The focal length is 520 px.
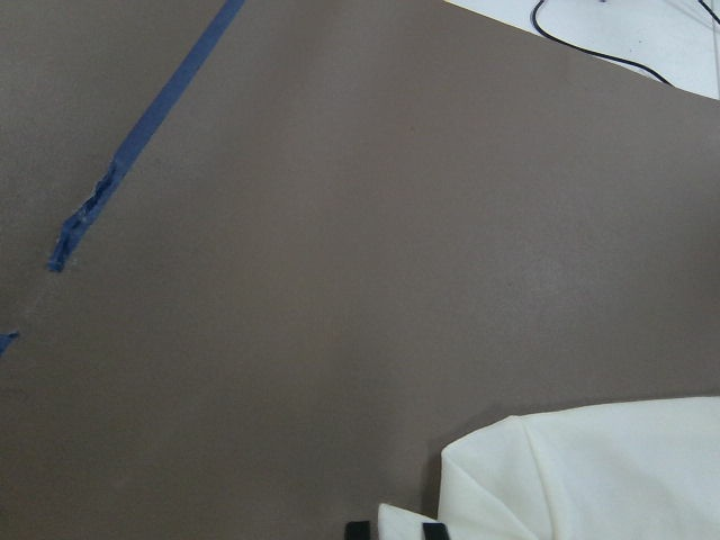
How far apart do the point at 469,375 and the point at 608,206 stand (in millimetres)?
132

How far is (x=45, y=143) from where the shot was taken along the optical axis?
0.775ft

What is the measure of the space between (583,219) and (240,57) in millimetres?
202

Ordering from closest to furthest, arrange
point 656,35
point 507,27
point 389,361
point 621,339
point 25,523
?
point 25,523 → point 389,361 → point 621,339 → point 507,27 → point 656,35

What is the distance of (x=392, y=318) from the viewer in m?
0.229

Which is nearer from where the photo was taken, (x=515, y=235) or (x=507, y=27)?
(x=515, y=235)

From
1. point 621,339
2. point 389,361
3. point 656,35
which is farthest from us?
point 656,35

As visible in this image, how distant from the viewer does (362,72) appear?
0.966 feet

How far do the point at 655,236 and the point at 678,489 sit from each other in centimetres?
12.9

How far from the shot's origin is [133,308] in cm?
21.0

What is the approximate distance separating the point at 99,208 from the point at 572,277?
8.70 inches

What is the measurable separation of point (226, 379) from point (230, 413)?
0.52 inches

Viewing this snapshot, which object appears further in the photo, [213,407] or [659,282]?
[659,282]

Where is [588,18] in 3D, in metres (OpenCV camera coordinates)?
(0.235, -0.262, 0.537)

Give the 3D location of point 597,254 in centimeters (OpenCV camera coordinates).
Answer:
(12.1, -0.9, 26.6)

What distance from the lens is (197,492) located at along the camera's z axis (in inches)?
7.25

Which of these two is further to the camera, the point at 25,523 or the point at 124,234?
the point at 124,234

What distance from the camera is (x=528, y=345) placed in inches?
9.26

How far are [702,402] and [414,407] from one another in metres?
0.137

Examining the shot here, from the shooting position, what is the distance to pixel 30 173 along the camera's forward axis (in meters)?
0.228

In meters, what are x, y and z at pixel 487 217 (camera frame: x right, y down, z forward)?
(0.064, -0.028, 0.264)

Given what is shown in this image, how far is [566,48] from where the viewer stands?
1.112 ft

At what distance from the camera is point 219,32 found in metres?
0.288
